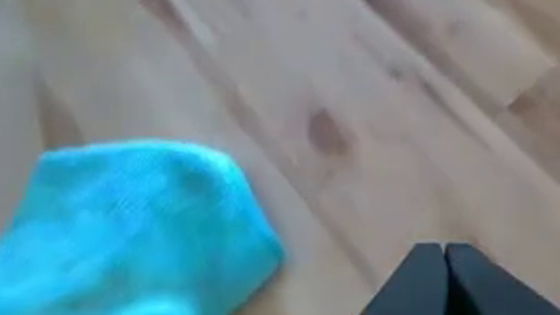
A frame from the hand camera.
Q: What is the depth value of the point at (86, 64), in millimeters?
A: 460 millimeters
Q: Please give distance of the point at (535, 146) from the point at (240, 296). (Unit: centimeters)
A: 15.6 centimeters
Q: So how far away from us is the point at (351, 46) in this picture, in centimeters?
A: 36.0 centimeters
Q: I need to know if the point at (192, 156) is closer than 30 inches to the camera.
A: yes
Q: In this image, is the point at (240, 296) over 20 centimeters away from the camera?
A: yes
